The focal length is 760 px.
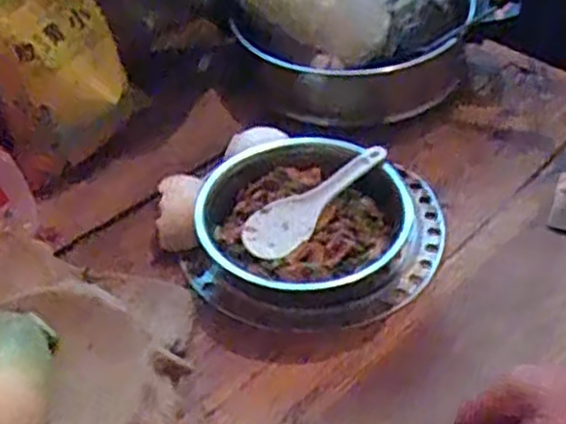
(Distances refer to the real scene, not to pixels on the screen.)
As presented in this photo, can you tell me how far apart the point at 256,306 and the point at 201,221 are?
0.102m

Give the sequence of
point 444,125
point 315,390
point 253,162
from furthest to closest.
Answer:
point 444,125 > point 253,162 > point 315,390

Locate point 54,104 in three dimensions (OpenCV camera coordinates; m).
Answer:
(-0.252, -0.119, 0.844)

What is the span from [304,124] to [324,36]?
119 millimetres

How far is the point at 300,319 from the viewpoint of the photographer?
29.24 inches

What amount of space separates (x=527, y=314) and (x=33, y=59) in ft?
1.898

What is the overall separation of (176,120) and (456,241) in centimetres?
38.9

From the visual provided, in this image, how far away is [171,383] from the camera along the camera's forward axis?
0.604 metres

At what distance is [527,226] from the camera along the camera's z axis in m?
0.803

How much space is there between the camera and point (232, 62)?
914mm

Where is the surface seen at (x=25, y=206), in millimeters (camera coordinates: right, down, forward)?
(-280, -6, 831)

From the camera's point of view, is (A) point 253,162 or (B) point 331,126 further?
(B) point 331,126

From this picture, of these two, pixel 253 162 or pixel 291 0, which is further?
pixel 291 0

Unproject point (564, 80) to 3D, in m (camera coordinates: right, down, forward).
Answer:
(0.362, -0.169, 0.960)

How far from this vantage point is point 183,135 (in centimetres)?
97.7

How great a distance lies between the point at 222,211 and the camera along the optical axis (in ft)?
2.616

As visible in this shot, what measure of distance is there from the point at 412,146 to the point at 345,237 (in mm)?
180

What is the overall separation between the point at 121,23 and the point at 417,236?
434 millimetres

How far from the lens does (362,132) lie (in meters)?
0.922

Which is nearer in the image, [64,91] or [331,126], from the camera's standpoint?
[64,91]

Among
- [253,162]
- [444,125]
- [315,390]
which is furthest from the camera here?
[444,125]

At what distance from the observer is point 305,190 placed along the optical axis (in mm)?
821

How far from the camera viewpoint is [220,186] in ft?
2.614
